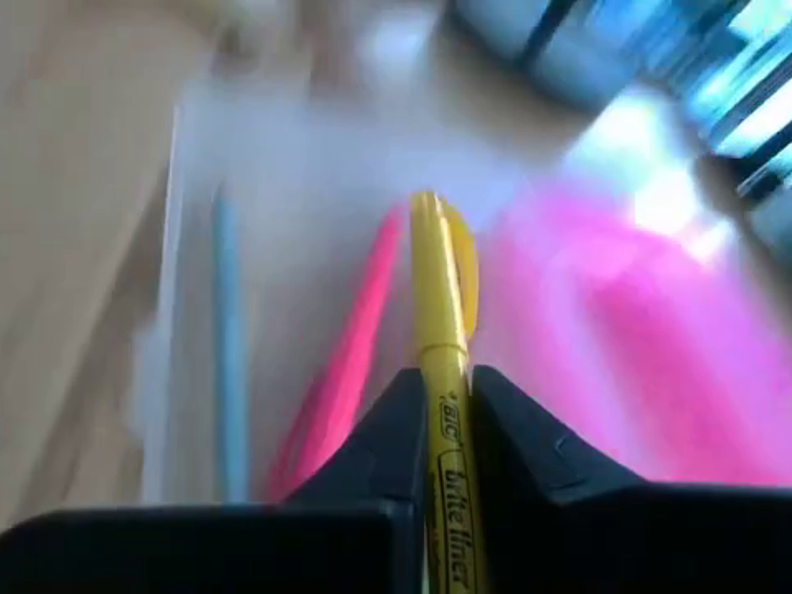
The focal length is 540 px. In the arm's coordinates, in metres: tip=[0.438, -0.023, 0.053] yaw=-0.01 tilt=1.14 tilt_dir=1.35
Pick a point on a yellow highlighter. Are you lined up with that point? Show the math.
Yellow highlighter: pixel (441, 273)
Going straight down, the gripper lands at: (438, 390)
Gap right in the picture ≈ -0.003 m
Gap up in the picture ≈ 0.024 m
Picture right, in the arm's axes = (cos(yaw), sin(yaw)) = (cos(-0.01), sin(-0.01)) = (1.000, -0.010)
Picture up, in the arm's axes = (-sin(yaw), cos(yaw)) = (0.010, 1.000)
Move = gap right · picture right + gap up · picture up = -0.003 · (1.000, -0.010) + 0.024 · (0.010, 1.000) = (-0.003, 0.024) m
Target = tip + move = (0.438, -0.023) + (-0.003, 0.024) = (0.435, 0.001) m
Length of the move = √((-0.003)² + 0.024²) = 0.024 m
Lined up (within 0.02 m)? 0.024 ≥ 0.02, so no
